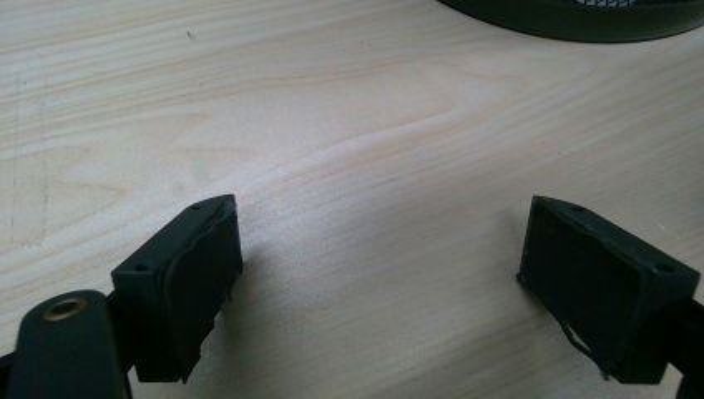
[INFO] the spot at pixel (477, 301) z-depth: 102 mm
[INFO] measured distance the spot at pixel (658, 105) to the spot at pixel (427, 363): 131 mm
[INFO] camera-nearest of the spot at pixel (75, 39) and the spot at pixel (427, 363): the spot at pixel (427, 363)
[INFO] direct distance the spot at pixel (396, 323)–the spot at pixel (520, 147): 76 mm
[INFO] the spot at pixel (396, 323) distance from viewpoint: 100 mm
